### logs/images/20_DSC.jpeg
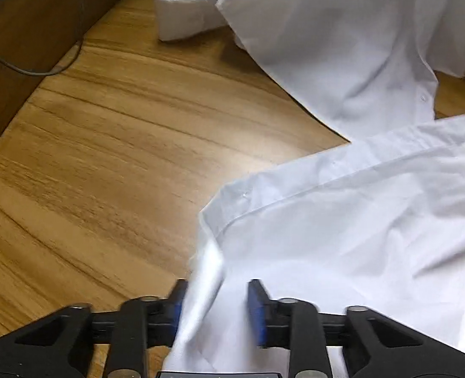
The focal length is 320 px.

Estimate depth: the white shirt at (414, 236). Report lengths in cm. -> About 19.9 centimeters.
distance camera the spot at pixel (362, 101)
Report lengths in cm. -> Estimated at 27.4 centimeters.
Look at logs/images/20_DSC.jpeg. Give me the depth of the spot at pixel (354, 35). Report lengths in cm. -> Its depth is about 26.8 centimeters.
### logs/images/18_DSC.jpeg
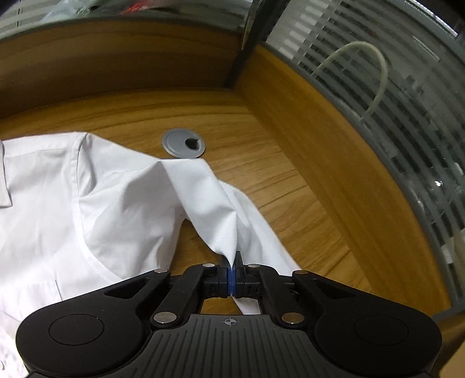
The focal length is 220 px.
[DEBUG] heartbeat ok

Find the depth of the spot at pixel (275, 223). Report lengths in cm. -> The spot at pixel (275, 223) sits about 25.4 centimeters away.
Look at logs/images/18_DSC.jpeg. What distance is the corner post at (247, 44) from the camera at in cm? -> Its depth is about 32.1 centimeters.
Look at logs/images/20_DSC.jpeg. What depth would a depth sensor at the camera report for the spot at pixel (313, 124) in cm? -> Estimated at 27.4 centimeters.
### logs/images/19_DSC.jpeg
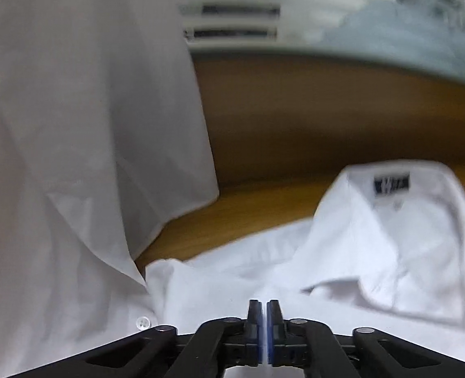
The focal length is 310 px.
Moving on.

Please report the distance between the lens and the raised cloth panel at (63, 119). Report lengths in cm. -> The raised cloth panel at (63, 119) sits about 14.3 centimeters away.
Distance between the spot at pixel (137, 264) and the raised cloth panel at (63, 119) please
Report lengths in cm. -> I'd say 12.3 centimeters.
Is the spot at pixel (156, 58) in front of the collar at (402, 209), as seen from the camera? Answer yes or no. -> yes
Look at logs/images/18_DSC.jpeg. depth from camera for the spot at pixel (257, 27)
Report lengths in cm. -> It's 29.3 centimeters away.
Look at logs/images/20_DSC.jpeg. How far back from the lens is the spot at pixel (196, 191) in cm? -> 24.8 centimeters or so.
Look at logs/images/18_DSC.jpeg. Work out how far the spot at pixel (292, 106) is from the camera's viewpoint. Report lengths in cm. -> Approximately 30.7 centimeters.
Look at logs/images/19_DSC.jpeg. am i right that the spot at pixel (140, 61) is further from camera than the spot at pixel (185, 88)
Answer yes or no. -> no
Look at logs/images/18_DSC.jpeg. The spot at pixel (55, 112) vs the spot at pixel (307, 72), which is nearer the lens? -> The spot at pixel (55, 112) is closer to the camera.
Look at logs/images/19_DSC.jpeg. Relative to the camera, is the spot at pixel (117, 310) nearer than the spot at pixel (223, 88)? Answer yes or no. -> yes
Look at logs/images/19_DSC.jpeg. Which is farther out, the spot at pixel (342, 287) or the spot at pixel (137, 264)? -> The spot at pixel (137, 264), it's more distant.
